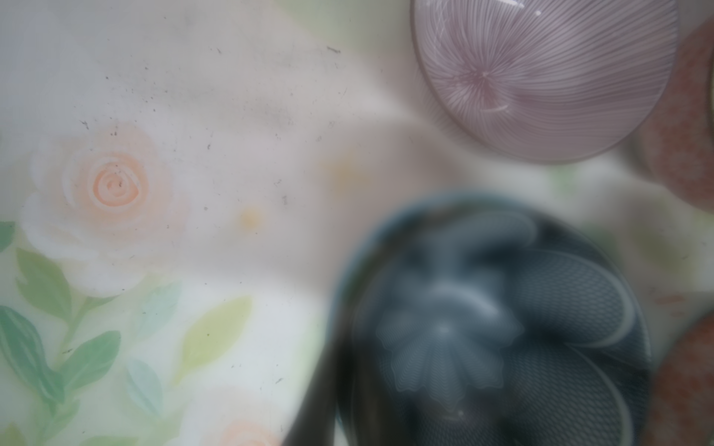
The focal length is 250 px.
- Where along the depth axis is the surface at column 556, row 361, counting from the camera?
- 111 millimetres
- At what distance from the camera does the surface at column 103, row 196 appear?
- 152 millimetres
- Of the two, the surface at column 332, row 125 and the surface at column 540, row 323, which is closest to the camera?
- the surface at column 540, row 323
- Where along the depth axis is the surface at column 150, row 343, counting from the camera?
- 152 millimetres
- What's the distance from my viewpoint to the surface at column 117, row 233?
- 152 millimetres
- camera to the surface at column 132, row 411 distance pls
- 152 millimetres
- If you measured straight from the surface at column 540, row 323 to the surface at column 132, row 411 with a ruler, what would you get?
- 232 millimetres
